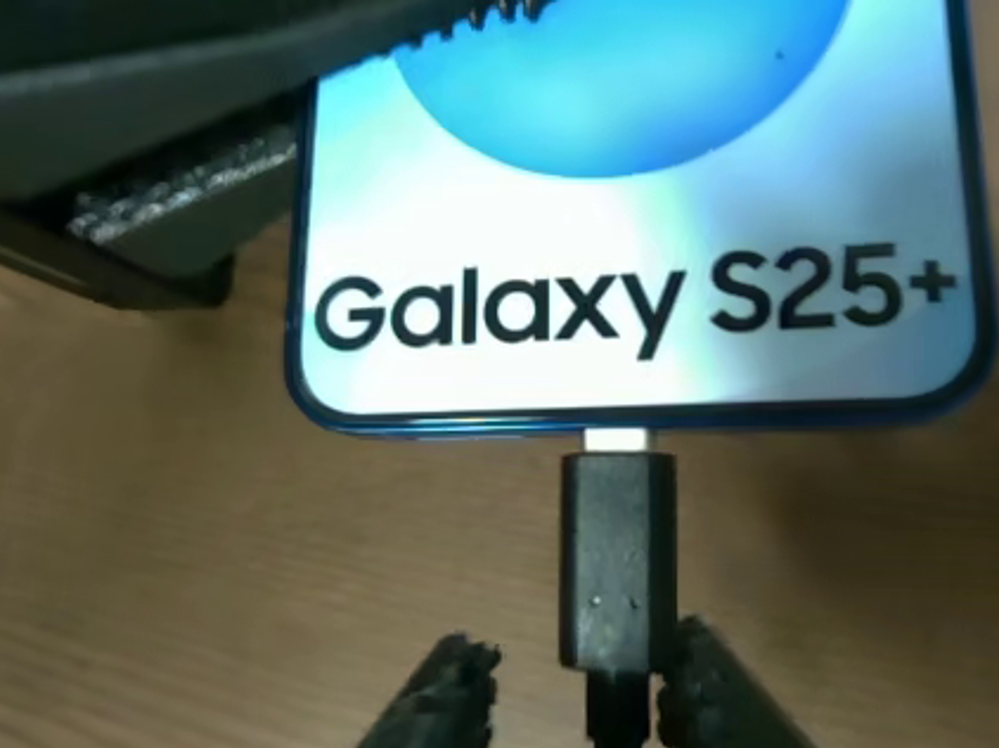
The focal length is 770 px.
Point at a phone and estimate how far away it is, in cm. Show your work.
Position in the image: (642, 223)
Endpoints: (298, 223), (984, 206)
Size in the image = √((984 - 298)² + (223 - 206)²) = 686 px
True size ≈ 7.0 cm
Distance from the camera = focal length × true size / size in the image = 770 × 7.0 / 686 = 7.9 cm
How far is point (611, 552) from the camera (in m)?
0.08
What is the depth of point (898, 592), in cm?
24.2
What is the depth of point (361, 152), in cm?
8.6
